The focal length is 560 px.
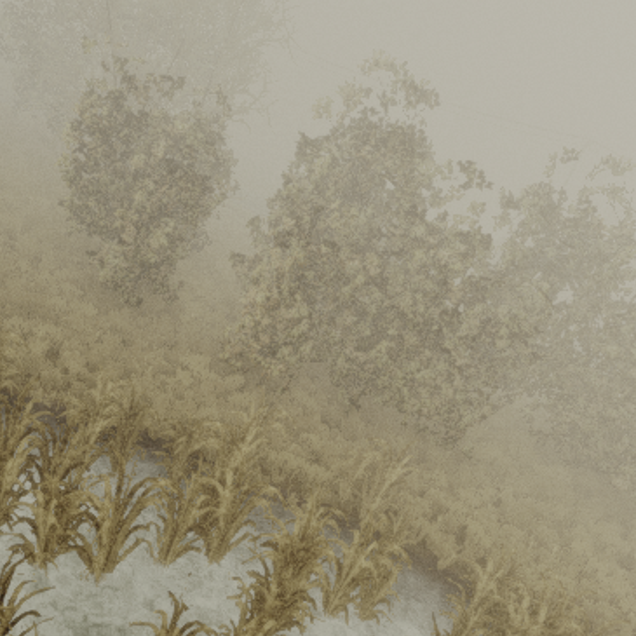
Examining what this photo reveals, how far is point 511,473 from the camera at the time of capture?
40.5 feet

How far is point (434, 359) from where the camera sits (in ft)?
36.4

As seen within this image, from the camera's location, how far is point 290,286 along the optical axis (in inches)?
411

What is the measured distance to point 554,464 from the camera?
550 inches

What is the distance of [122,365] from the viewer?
1037cm

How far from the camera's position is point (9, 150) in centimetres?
2322

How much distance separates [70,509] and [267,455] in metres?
4.09

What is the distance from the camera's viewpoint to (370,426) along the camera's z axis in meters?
11.5

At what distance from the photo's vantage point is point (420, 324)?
10.8 metres

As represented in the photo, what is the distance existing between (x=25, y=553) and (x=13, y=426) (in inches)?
62.4

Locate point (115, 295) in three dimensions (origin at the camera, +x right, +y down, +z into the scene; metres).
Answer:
(-4.79, -0.47, 13.11)

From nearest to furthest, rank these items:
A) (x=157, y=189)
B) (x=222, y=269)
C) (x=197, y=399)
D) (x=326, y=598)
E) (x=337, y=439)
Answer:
1. (x=326, y=598)
2. (x=197, y=399)
3. (x=337, y=439)
4. (x=157, y=189)
5. (x=222, y=269)

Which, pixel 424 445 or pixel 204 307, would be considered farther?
pixel 204 307

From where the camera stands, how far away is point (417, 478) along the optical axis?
10439 millimetres

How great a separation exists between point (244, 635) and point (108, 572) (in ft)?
6.10

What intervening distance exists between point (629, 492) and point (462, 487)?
199 inches

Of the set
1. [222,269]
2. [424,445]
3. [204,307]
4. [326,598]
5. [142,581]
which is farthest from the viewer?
[222,269]

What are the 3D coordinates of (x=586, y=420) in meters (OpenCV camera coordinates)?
(6.45, 2.55, 13.51)

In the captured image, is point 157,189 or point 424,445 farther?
point 157,189

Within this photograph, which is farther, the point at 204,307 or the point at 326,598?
the point at 204,307

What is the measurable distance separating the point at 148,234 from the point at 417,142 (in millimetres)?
6325

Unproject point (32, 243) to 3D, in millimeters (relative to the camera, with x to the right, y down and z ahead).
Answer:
(-7087, -1783, 13782)

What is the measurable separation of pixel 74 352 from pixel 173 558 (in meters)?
5.16
